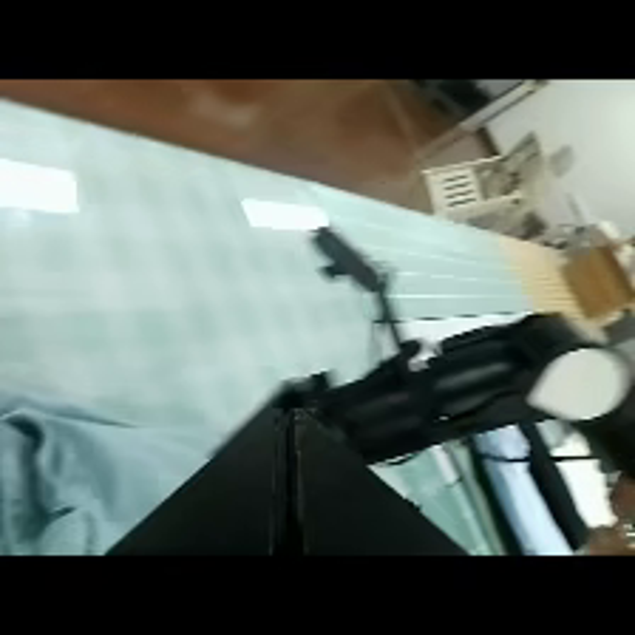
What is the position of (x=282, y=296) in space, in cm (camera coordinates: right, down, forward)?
(-1.7, -4.1, 85.6)

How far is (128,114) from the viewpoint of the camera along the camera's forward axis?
2.084 m

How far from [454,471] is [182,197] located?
1.864ft

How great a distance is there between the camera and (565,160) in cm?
446.5

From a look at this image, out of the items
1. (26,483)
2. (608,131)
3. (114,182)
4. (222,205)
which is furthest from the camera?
(608,131)

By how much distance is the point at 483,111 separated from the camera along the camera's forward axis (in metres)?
4.656

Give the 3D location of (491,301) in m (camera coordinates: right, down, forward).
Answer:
(0.463, -0.063, 1.608)

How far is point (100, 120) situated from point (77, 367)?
1600mm

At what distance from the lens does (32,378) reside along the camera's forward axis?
20.02 inches

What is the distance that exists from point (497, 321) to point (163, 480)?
1.169 metres

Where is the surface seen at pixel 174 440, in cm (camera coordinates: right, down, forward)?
(-10.6, 9.8, 59.3)

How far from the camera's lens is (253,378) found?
729 millimetres

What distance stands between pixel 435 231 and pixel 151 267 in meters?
0.957

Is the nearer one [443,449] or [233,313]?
[233,313]

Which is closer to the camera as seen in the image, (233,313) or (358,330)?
(233,313)

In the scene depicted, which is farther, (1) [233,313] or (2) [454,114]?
(2) [454,114]

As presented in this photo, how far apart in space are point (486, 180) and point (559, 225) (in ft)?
2.156

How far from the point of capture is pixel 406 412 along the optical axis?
44.5cm

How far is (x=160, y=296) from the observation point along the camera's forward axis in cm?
66.9

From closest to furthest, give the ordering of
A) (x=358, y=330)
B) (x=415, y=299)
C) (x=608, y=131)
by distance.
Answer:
(x=358, y=330) < (x=415, y=299) < (x=608, y=131)

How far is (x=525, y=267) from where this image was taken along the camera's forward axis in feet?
6.786

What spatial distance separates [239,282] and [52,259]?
25.7 centimetres

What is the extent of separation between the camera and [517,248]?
2101 millimetres
